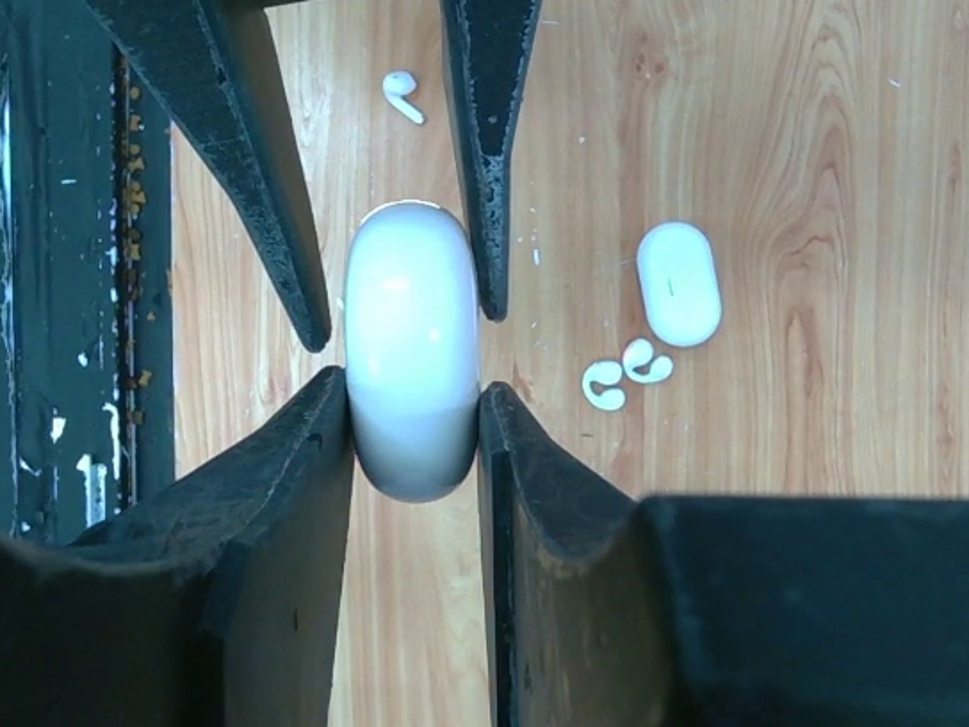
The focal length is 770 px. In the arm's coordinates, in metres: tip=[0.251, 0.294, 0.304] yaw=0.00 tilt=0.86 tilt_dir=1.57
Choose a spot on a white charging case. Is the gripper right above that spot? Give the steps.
White charging case: at (412, 343)
Going straight down, the gripper lands at: (416, 391)
Offset right in the image ≈ 0.001 m
Offset up in the image ≈ 0.011 m
Image right, in the arm's axes = (cos(yaw), sin(yaw)) = (cos(0.00), sin(0.00)) = (1.000, 0.000)
Image up, in the arm's axes = (-sin(yaw), cos(yaw)) = (0.000, 1.000)
Move = offset right × image right + offset up × image up = 0.001 × (1.000, 0.000) + 0.011 × (0.000, 1.000) = (0.001, 0.011) m
Target = tip + move = (0.251, 0.294) + (0.001, 0.011) = (0.252, 0.305) m
Distance to move = √(0.001² + 0.011²) = 0.011 m
Lined up (within 0.02 m)? 0.011 < 0.02, so yes
